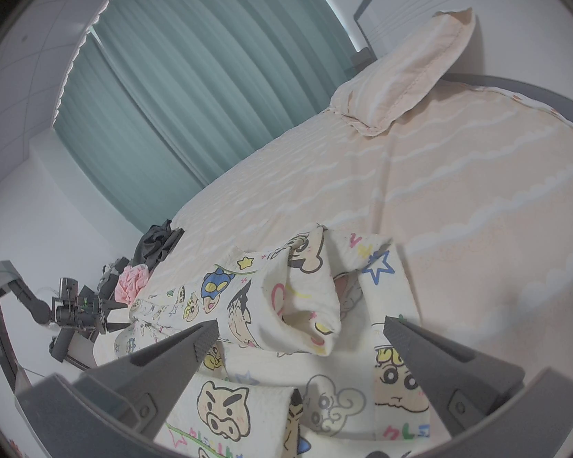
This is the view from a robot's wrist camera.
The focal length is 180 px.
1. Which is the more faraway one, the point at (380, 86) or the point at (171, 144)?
The point at (171, 144).
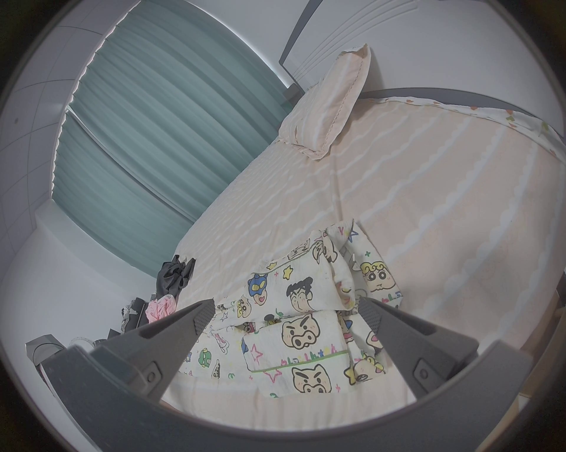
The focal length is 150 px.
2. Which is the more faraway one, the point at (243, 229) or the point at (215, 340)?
The point at (243, 229).
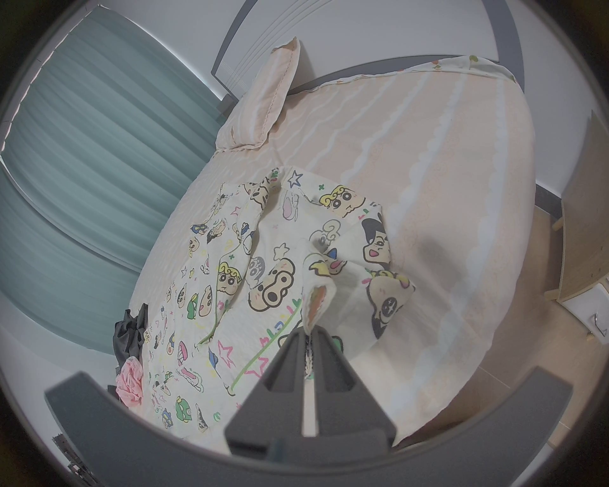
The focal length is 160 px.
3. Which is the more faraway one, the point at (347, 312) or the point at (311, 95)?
The point at (311, 95).
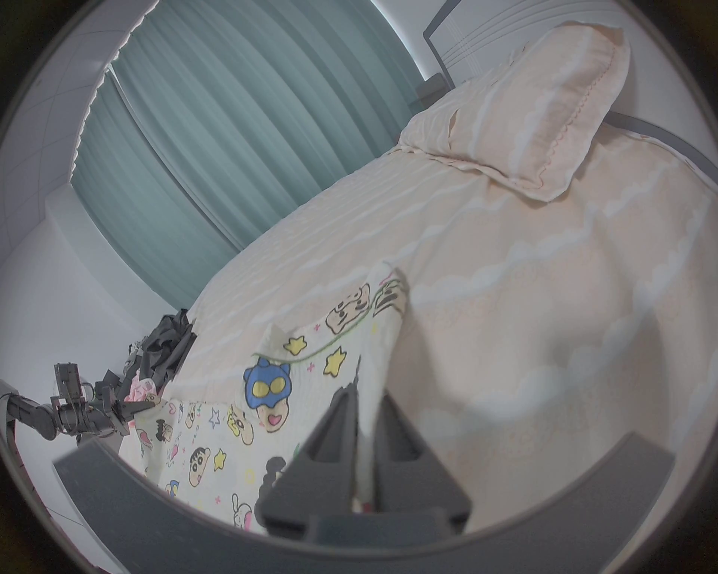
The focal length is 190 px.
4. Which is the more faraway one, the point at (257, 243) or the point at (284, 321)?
The point at (257, 243).
